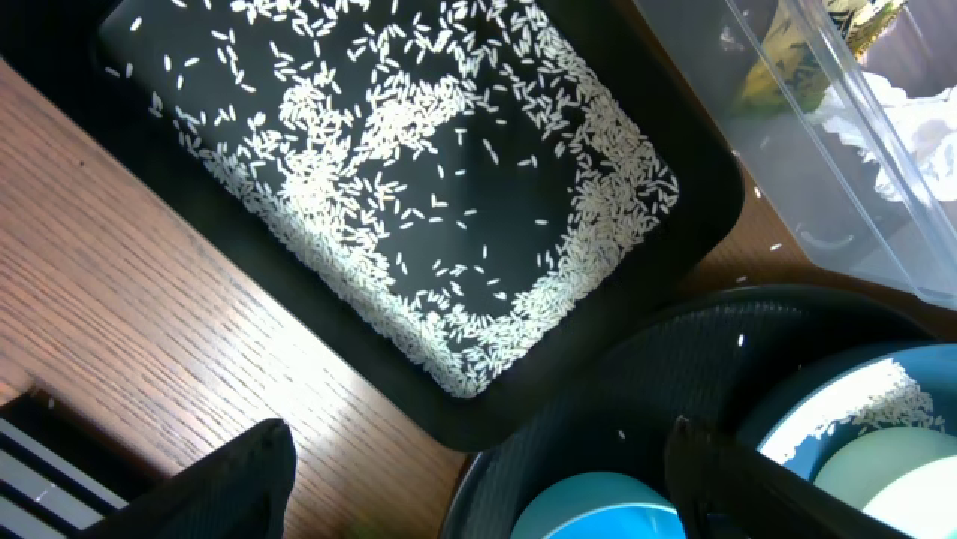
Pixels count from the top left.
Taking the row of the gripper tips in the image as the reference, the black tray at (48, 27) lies above it.
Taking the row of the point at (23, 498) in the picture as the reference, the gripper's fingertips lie above it.
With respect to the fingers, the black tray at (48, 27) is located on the left.
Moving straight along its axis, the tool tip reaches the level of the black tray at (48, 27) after 0.148 metres.
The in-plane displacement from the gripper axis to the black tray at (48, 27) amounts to 0.176 metres left and 0.074 metres up.
